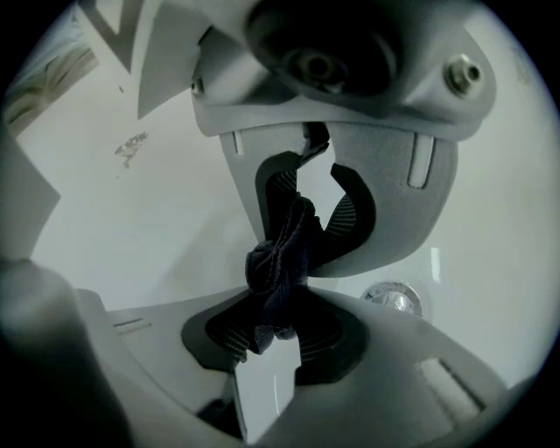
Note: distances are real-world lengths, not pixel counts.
Operator: What's the as-the-crow-flies distance from the spot at (x=257, y=333) to the spot at (x=243, y=147)? Tell me briefly.
Robot: Approximately 111 mm.
Operator: What's the depth to the spot at (x=243, y=147)? Tell me briefly.
Robot: Around 70 mm.
Operator: how far apart the spot at (x=276, y=146) and the spot at (x=289, y=163)
Tell me briefly.
Robot: 11 mm
